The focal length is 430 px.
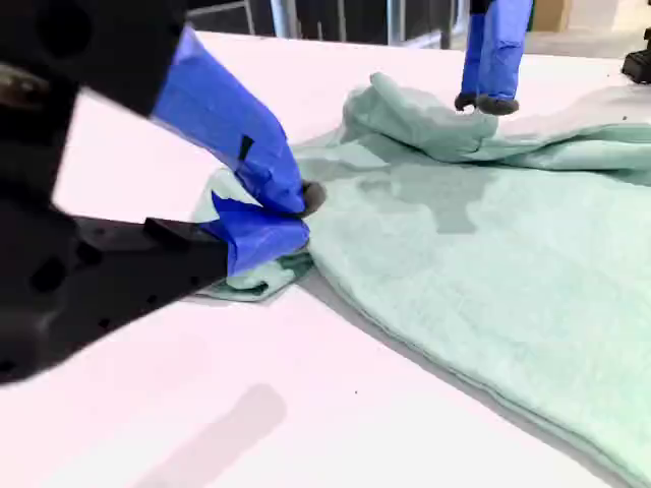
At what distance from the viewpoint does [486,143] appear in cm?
27.4
